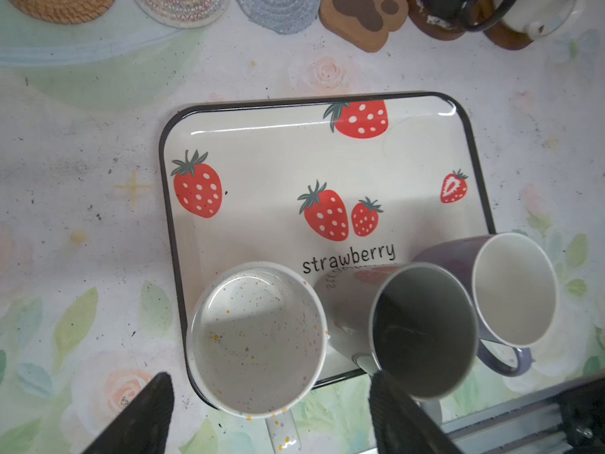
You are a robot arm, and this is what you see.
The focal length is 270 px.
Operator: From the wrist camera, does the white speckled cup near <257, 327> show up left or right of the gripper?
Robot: Pretty sure it's left.
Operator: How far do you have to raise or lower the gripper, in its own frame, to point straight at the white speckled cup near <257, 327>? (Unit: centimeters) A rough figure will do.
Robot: Move the gripper 10 cm down.
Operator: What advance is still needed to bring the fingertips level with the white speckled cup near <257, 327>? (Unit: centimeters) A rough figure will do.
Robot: I'd say 13 cm.
